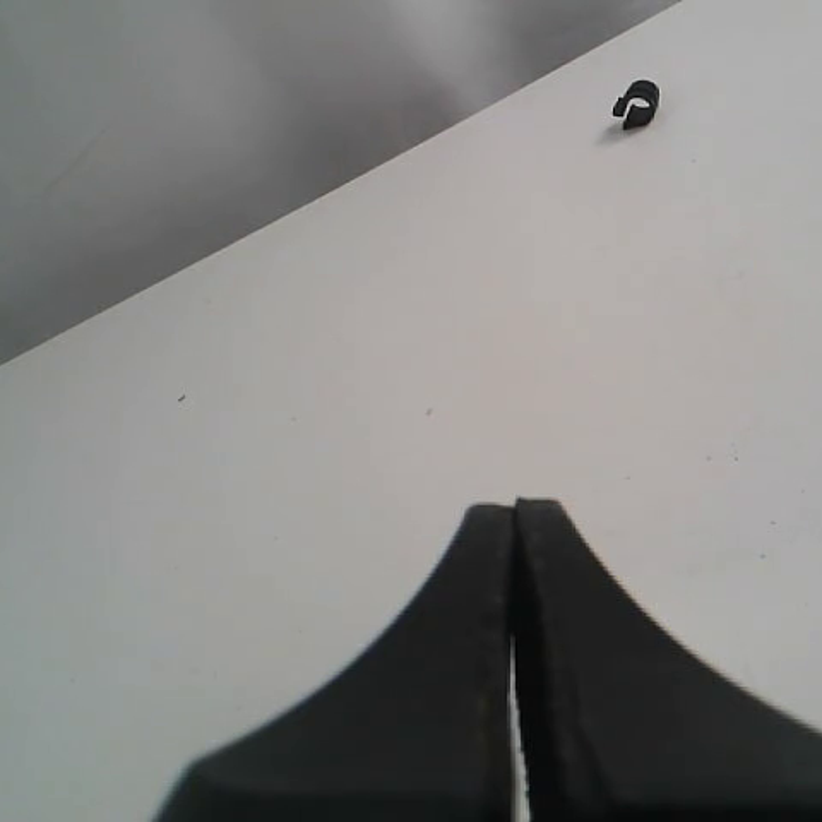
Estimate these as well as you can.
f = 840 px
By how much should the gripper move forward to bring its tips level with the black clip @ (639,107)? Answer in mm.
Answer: Roughly 437 mm.
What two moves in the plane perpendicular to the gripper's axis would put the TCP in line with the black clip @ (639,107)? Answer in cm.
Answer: Right by 8.1 cm and up by 4.3 cm.
